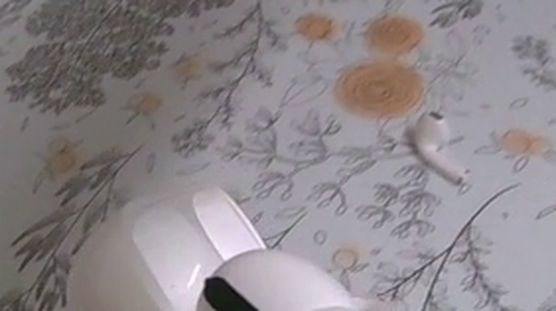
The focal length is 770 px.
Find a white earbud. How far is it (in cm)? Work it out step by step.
Pixel: (428, 132)
Edge pixels: (423, 116), (448, 180)
Apparent span = √((448 - 423)² + (180 - 116)²) = 69 px
Actual span ≈ 2.9 cm
Depth = focal length · actual span / apparent span = 770 · 2.9 / 69 = 32.4 cm
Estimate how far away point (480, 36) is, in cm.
36.7
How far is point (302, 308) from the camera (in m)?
0.07
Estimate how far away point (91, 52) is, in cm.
37.5
